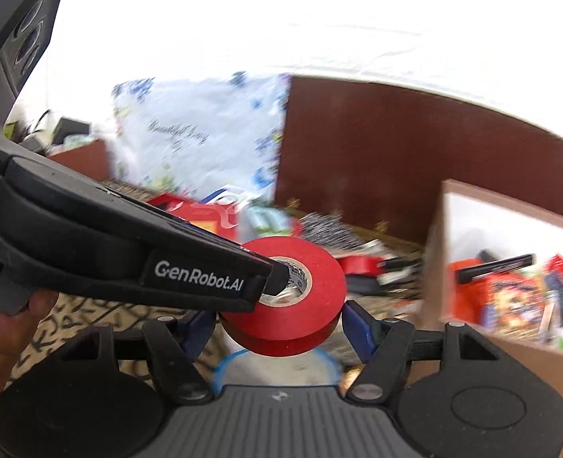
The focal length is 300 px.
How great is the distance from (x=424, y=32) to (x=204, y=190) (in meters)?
0.485

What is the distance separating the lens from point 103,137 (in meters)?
0.691

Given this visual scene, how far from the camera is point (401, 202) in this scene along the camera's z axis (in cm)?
40.4

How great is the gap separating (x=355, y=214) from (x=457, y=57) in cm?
29.4

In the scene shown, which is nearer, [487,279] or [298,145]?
[487,279]

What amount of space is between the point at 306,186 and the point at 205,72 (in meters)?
0.286

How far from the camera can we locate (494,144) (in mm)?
309

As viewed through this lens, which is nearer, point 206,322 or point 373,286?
point 206,322

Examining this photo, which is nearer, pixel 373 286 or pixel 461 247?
pixel 373 286

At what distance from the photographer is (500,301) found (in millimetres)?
188

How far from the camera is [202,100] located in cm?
49.3

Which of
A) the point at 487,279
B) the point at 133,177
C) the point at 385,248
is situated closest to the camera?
the point at 487,279

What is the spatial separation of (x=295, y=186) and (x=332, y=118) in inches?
4.92

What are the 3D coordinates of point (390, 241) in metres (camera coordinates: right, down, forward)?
(0.165, 0.018, 0.429)

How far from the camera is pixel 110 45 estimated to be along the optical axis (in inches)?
22.58

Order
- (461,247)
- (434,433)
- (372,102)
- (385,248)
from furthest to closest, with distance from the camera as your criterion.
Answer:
(385,248)
(372,102)
(461,247)
(434,433)

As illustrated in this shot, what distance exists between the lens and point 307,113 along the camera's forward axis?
16.60 inches

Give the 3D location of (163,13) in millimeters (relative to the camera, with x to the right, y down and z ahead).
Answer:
(-254, -467, 482)

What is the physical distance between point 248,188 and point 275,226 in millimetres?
185

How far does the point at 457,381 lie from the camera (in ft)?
0.174

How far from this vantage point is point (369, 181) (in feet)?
1.367

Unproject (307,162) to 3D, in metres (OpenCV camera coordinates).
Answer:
(0.041, -0.102, 0.452)

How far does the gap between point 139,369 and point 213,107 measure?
0.434 m
